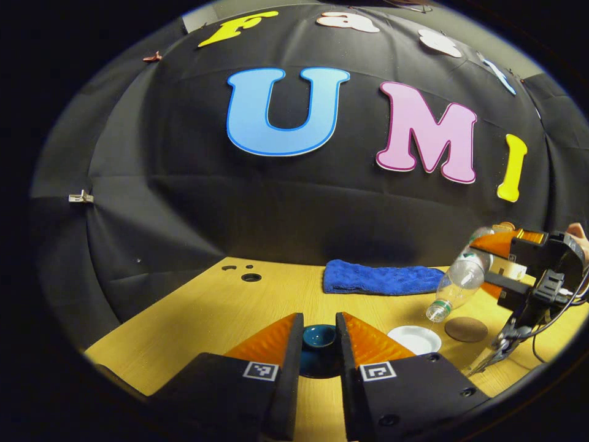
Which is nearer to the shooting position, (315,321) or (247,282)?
(315,321)

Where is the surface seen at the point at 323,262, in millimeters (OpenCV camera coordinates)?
(87, 147, 603)

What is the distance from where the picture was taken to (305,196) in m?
0.515

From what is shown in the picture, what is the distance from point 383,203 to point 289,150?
0.291 meters

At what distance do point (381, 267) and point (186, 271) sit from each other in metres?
0.664

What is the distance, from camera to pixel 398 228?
519 millimetres

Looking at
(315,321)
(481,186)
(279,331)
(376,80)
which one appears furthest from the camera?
(481,186)

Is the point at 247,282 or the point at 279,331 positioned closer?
the point at 279,331

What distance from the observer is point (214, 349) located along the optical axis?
221mm

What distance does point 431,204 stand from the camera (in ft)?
1.566

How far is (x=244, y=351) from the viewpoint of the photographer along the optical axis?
0.082m

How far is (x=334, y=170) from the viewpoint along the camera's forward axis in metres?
0.479

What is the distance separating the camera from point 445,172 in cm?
43.6

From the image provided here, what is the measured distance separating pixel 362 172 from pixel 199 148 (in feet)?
1.472

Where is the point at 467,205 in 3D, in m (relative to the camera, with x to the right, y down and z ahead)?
(0.552, -0.063, 0.456)

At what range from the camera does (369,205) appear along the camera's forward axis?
1.658 ft

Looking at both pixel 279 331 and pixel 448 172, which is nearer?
pixel 279 331

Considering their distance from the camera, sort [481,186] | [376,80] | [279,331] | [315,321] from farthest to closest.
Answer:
[481,186] > [376,80] > [315,321] > [279,331]

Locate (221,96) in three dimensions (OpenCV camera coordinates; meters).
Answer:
(-0.212, -0.383, 0.411)

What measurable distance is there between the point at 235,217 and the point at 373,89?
0.568 meters

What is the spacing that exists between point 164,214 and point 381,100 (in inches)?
29.06

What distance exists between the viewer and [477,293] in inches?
13.08

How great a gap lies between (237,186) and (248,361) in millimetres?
502
